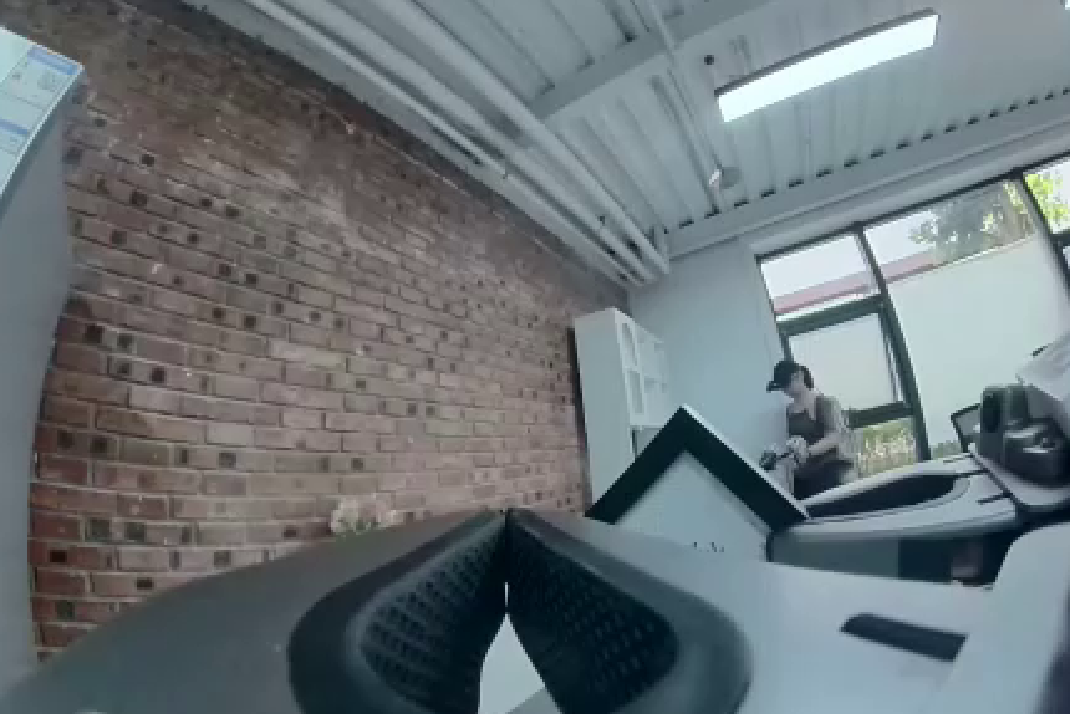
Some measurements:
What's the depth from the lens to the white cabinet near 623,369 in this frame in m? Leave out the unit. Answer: 1.987
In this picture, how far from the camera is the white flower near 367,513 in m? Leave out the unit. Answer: 0.892
